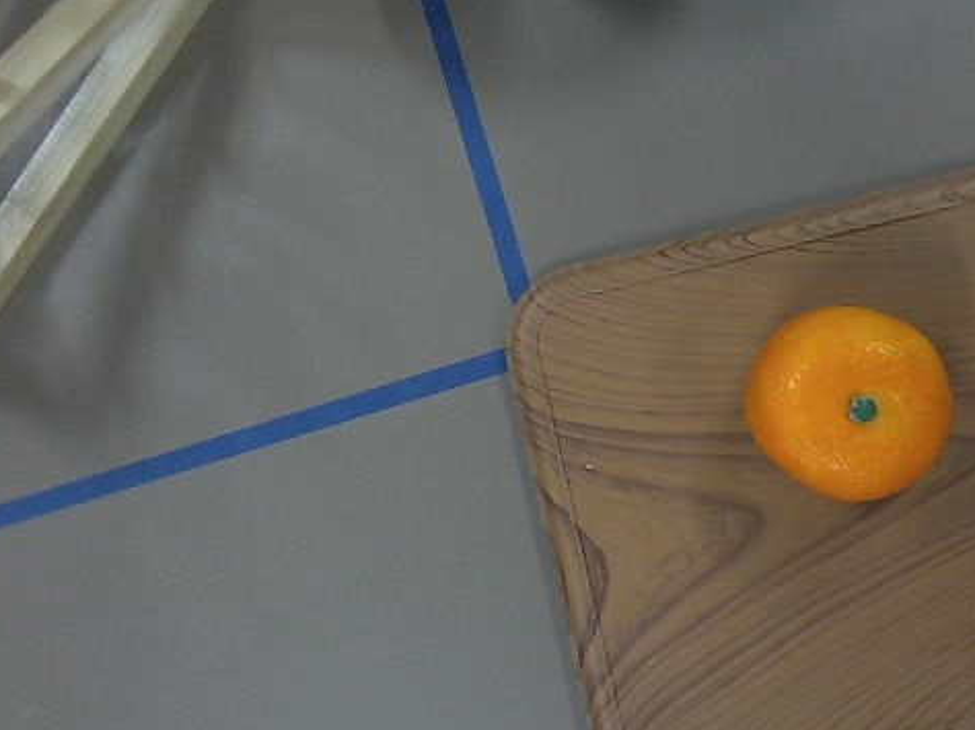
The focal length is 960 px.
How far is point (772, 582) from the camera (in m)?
0.371
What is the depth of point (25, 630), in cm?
40.3
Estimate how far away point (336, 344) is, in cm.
40.5
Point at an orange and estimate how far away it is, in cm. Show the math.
Location: (846, 395)
Edges: (760, 356), (942, 447)
Size in the image = √((942 − 760)² + (447 − 356)²) = 203 px
Physical size ≈ 6.9 cm
Distance from the camera = focal length × physical size / size in the image = 960 × 6.9 / 203 = 32.6 cm
